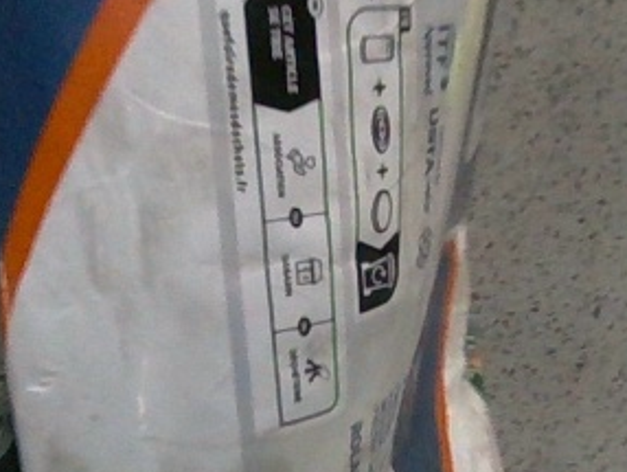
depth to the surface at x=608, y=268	23cm
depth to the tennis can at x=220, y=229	7cm
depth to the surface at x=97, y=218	7cm
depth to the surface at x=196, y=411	7cm
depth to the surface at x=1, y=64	7cm
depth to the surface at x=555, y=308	22cm
